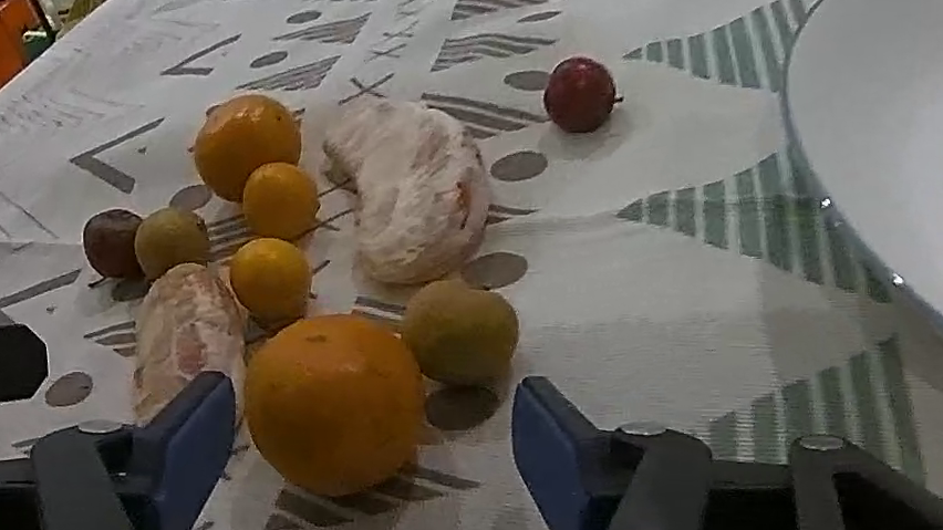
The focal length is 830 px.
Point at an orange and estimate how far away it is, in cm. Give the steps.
Pixel: (332, 393)
Opposite edges: (334, 315), (334, 495)
Apparent size = 495 - 315 = 180 px
Physical size ≈ 4.1 cm
Distance = focal length * physical size / apparent size = 830 * 4.1 / 180 = 18.9 cm
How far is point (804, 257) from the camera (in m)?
0.196
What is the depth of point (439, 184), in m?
0.245
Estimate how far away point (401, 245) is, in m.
0.237
